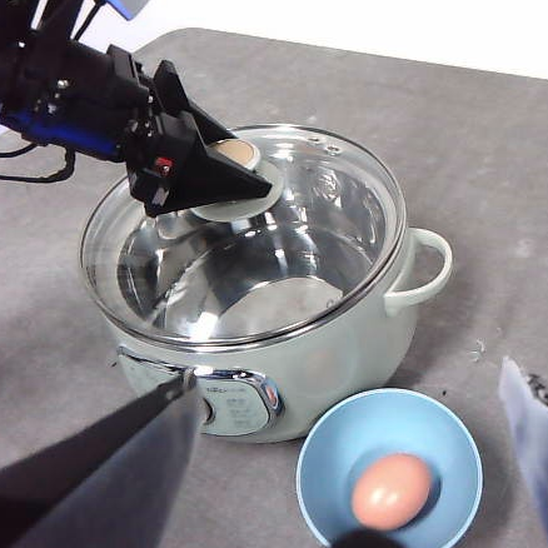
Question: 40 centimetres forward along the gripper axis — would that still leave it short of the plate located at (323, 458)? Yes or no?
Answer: no

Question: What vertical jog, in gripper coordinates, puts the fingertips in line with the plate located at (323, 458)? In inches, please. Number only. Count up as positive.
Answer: -7.5

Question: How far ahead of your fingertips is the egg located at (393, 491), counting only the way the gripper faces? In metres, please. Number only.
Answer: 0.182

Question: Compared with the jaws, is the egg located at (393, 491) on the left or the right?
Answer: right

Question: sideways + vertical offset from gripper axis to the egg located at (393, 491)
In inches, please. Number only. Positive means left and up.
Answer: (-1.0, -7.7)

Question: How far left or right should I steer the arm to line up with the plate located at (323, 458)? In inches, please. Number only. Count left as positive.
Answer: 0.9

